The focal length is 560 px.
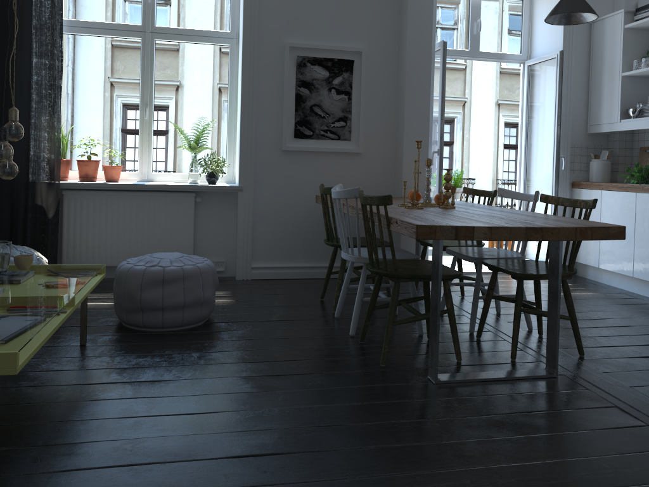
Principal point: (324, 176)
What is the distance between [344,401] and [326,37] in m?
3.21

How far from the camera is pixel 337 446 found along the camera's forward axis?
74.7 inches

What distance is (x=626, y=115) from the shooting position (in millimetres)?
4818

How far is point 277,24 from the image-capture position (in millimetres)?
4608

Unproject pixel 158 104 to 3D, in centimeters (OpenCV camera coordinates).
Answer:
(-145, -64, 490)

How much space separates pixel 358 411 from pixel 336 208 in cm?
134

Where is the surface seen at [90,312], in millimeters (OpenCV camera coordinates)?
(-1457, 842, 3473)

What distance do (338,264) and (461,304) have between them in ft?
3.86

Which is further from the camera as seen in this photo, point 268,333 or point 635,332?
point 635,332

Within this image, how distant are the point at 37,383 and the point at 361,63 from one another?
3372mm

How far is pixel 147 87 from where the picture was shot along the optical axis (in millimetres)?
4854

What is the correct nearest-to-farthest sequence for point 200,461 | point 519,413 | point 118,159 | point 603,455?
point 200,461 → point 603,455 → point 519,413 → point 118,159

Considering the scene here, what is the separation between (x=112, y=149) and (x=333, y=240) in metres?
2.23

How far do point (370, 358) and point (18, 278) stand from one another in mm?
7005

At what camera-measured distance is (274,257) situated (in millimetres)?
4653

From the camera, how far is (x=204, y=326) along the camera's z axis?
10.7ft

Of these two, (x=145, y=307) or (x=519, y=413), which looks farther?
(x=145, y=307)

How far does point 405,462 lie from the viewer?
1.81 meters

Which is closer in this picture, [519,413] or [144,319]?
[519,413]

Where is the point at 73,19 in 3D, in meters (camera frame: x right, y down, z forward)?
(-2.13, -1.33, 4.73)

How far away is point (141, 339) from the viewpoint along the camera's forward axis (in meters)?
2.98

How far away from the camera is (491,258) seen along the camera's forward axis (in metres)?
3.28

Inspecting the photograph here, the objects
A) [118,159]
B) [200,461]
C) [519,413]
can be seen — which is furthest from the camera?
[118,159]
